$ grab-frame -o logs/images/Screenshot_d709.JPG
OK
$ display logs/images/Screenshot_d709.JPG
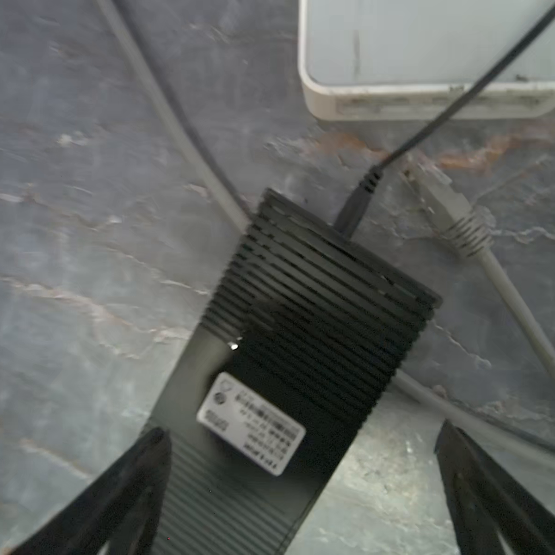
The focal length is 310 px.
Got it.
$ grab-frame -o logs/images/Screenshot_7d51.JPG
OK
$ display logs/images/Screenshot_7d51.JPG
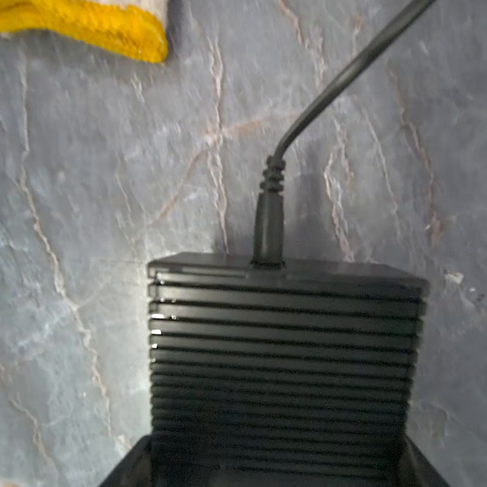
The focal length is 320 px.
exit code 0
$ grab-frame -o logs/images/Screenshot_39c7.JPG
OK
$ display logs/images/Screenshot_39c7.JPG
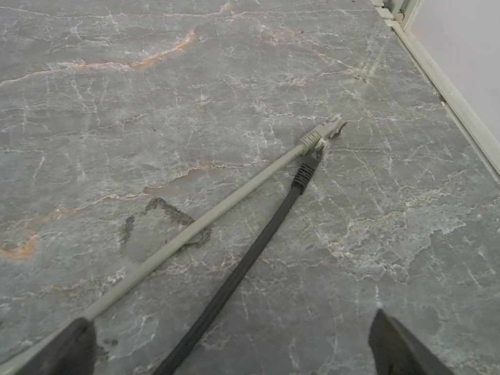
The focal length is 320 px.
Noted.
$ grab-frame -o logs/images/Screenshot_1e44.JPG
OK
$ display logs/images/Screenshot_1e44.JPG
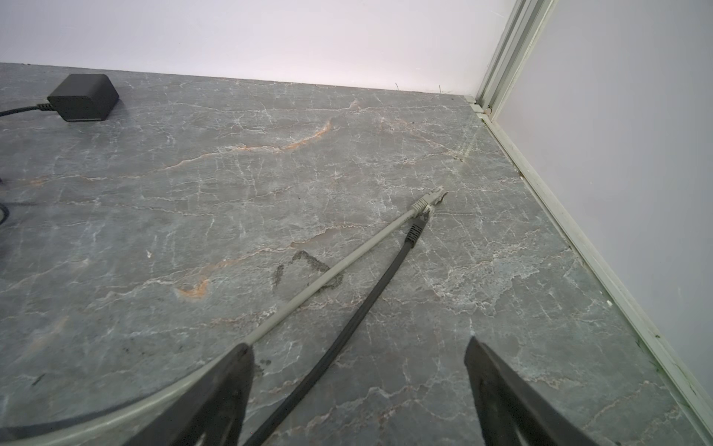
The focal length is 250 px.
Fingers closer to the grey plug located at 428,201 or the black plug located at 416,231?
the black plug
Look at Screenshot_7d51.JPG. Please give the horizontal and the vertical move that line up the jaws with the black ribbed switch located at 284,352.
right by 0.5 centimeters / up by 3.7 centimeters
